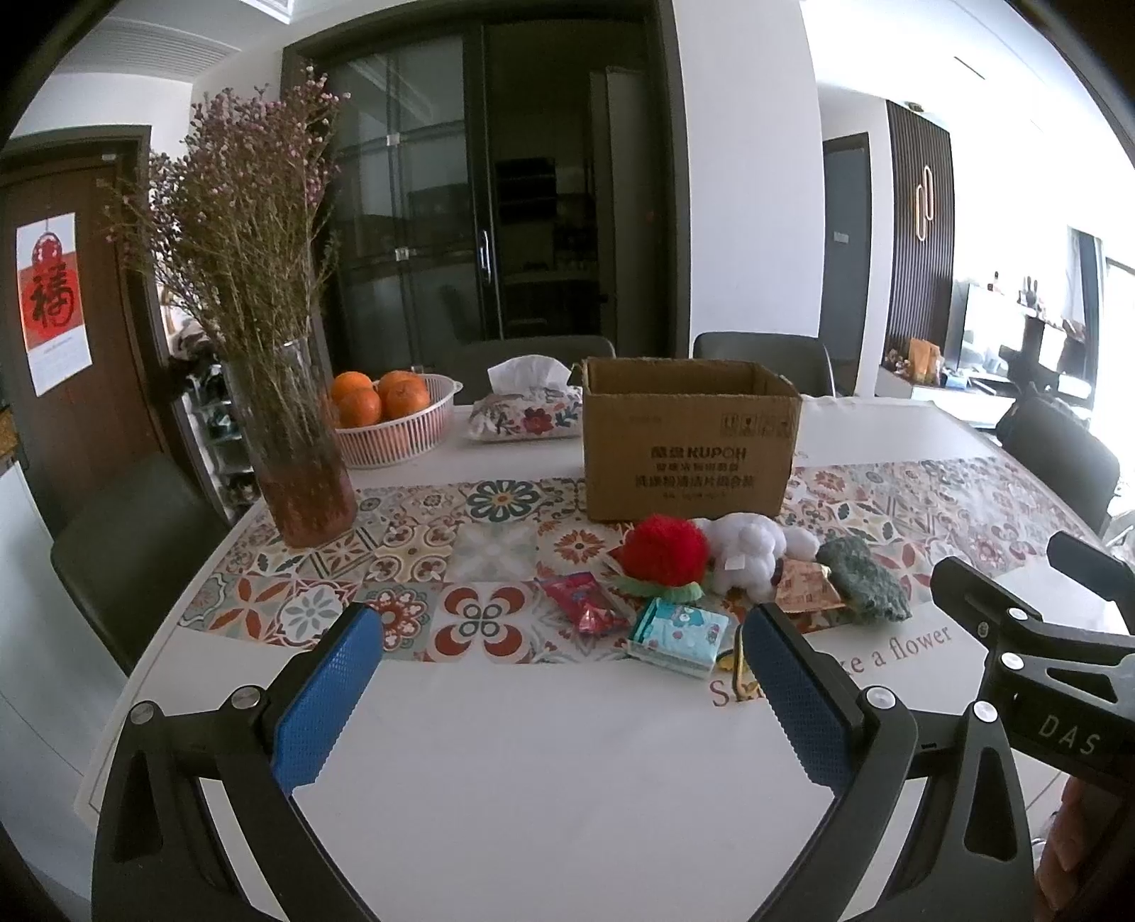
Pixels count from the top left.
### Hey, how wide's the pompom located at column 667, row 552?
0.078 m

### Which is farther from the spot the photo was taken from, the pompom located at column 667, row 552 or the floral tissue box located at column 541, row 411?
The floral tissue box

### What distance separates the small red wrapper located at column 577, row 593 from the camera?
0.364 m

